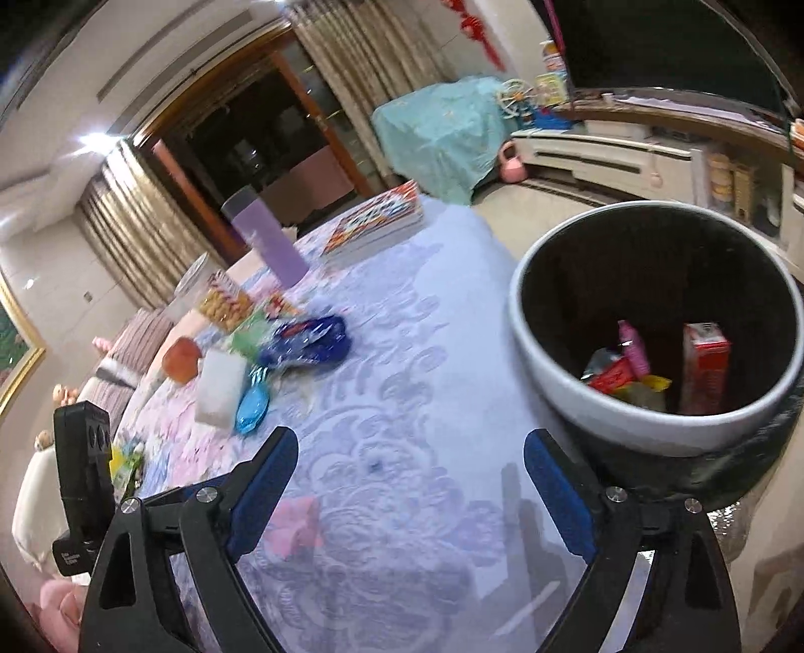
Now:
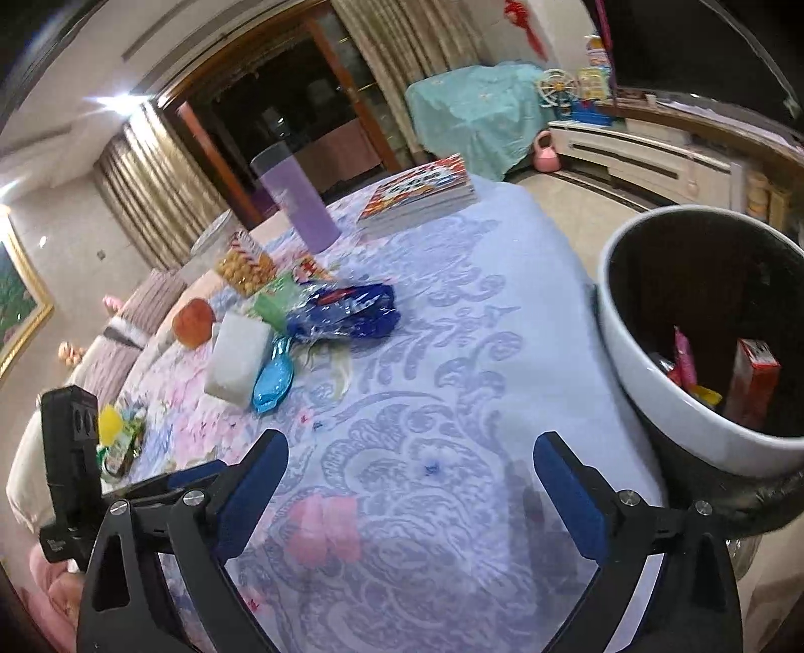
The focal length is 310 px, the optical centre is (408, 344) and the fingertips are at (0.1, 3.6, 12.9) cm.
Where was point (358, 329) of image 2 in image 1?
[317, 355]
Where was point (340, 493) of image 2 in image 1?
[306, 493]
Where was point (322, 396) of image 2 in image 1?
[292, 416]
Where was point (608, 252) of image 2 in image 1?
[525, 263]
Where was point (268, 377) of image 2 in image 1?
[247, 403]
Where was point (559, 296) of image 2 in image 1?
[484, 309]
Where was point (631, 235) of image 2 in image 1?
[552, 242]
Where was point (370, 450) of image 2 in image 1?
[328, 456]
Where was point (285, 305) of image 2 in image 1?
[256, 340]
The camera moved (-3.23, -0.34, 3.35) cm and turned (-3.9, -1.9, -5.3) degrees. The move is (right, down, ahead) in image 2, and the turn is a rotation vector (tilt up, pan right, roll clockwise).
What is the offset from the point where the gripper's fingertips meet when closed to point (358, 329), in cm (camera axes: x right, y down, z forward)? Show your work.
In image 1: (317, 355)
Lens distortion: too large to triangulate
Estimated depth: about 22.4 cm
Right of the camera = (x - centre x) * depth / focal length = (358 - 408) * 22.4 / 310 = -3.6 cm
Down from the camera = (y - centre y) * depth / focal length = (329 - 344) * 22.4 / 310 = -1.1 cm
Offset = (right, down, depth) - fingertips = (-3.6, -1.1, 22.4) - (0.1, 3.6, 12.9) = (-3.7, -4.7, 9.5) cm
If I closed now, would that point be between the fingertips? no
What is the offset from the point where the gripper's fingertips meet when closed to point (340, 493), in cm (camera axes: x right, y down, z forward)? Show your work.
In image 1: (306, 493)
Lens distortion: too large to triangulate
Estimated depth: about 15.9 cm
Right of the camera: about -3.9 cm
Down from the camera: about 8.4 cm
Offset = (right, down, depth) - fingertips = (-3.9, 8.4, 15.9) - (0.1, 3.6, 12.9) = (-4.0, 4.8, 3.0) cm
If I closed now, would that point be between the fingertips? no
